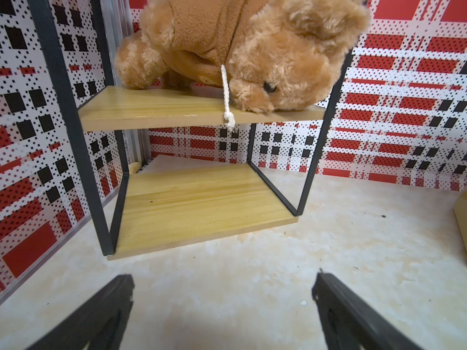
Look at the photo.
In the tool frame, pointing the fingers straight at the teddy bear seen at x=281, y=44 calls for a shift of 5.2cm to the right and 10.4cm up.
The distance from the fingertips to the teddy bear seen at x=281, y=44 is 18.3cm.
